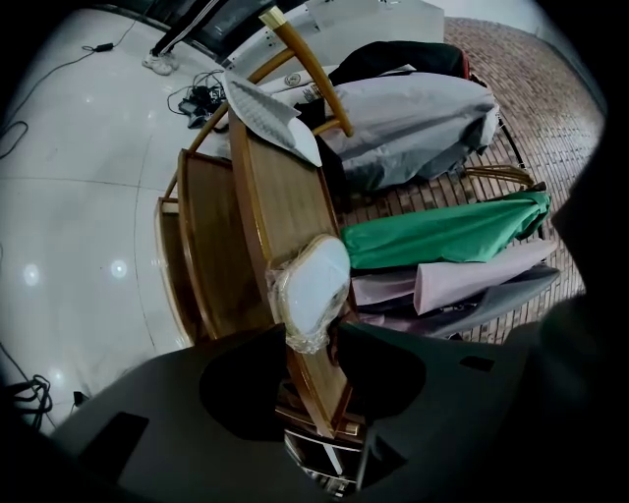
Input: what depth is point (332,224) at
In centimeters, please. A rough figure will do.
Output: About 39 centimeters from the camera.
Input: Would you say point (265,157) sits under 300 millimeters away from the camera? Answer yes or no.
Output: yes
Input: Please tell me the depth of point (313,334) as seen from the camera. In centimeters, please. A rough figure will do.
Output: Looks like 15 centimeters.
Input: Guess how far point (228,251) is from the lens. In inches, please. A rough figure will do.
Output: Close to 14 inches.
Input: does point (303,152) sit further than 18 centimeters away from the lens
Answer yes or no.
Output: yes
